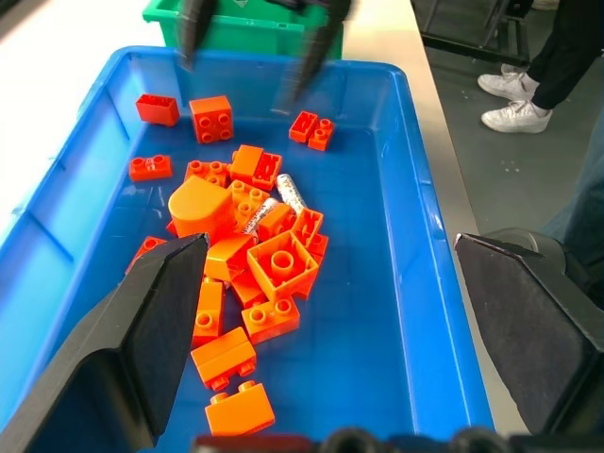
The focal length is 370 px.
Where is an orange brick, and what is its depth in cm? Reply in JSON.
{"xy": [240, 414], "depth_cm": 17.4}
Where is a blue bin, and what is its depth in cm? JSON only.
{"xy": [378, 359], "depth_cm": 21.0}
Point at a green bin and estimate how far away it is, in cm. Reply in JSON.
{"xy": [246, 25], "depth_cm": 29.1}
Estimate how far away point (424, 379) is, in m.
0.19
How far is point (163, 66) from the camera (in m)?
0.29
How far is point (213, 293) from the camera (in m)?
0.21
